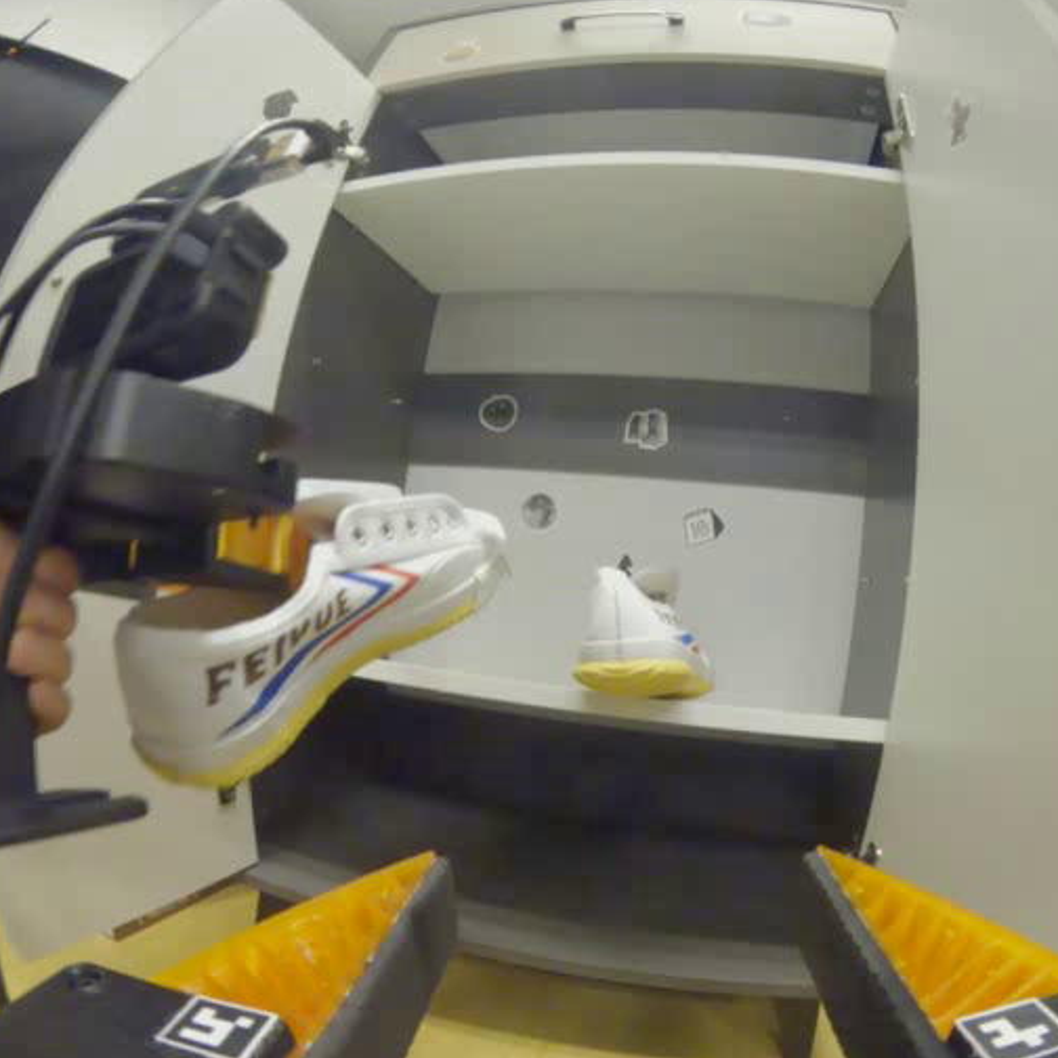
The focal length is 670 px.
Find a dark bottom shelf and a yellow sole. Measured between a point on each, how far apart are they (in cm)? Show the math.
Dark bottom shelf: at (574, 926), depth ~ 42.8 cm
Yellow sole: at (641, 679), depth ~ 38.7 cm
Difference in the image plane ~ 21.6 cm
Depth difference = 42.8 - 38.7 = 4.1 cm
Total distance = sqrt(difference in the image plane**2 + depth difference**2) = sqrt(21.6**2 + 4.1**2) = 22.0 cm
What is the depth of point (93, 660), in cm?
30.7
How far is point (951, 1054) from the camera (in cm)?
6.5
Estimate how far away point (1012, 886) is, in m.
0.191
